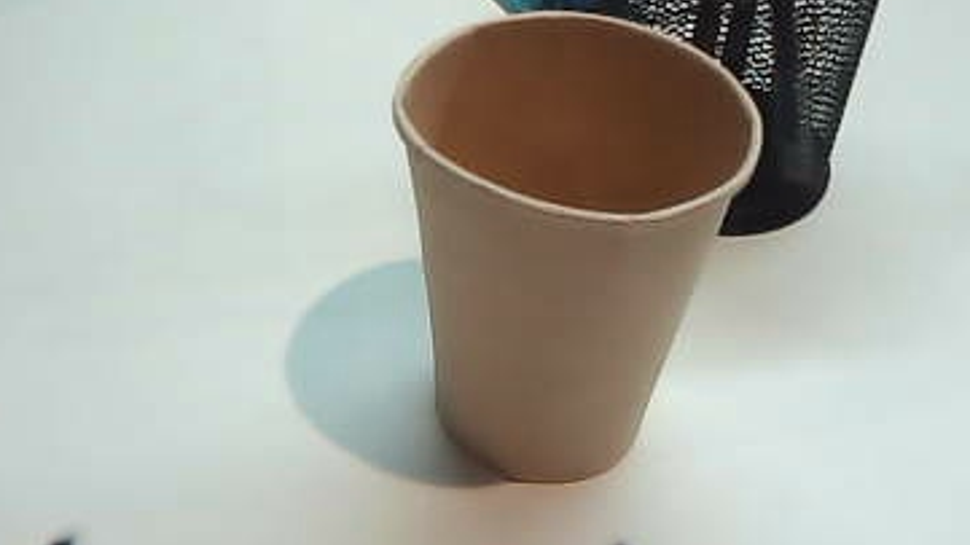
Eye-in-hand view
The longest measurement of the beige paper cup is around 4 inches.
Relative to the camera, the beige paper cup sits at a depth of 12 inches.
